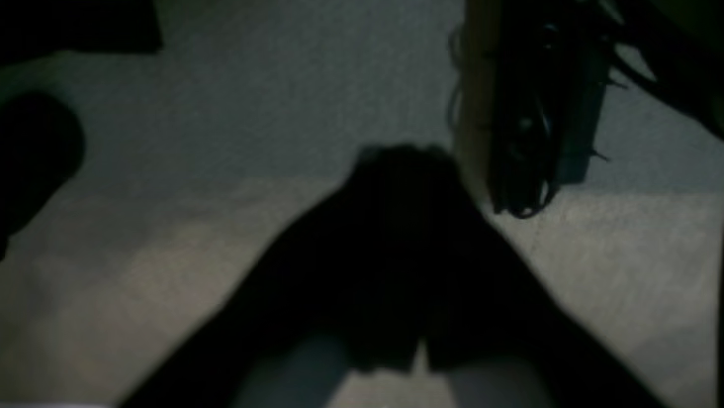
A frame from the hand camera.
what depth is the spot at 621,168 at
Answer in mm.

682

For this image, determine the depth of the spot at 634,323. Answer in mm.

843

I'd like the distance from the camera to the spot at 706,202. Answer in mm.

707

